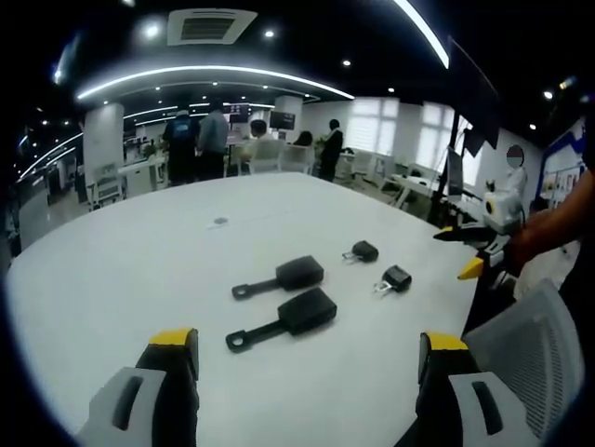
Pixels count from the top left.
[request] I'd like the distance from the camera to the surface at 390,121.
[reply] 3884 millimeters or so.
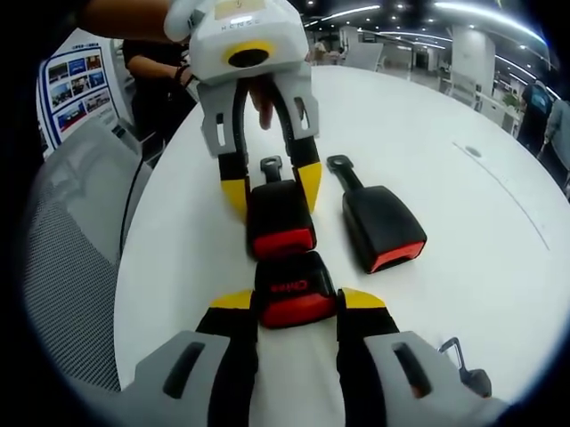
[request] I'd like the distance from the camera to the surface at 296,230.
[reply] 128 millimeters or so.
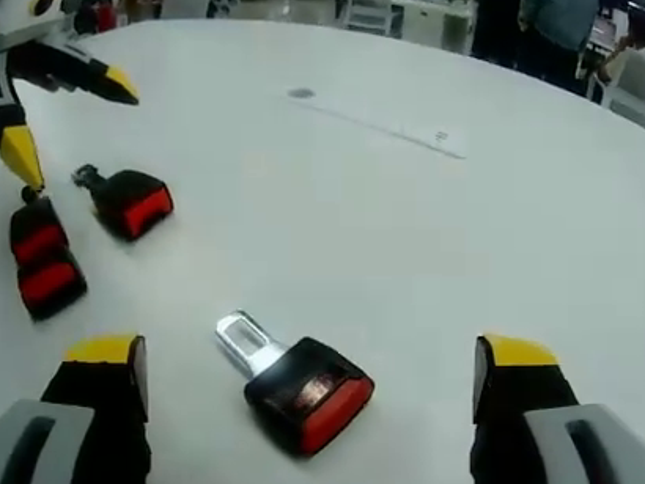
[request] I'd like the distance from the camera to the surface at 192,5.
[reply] 1098 millimeters or so.
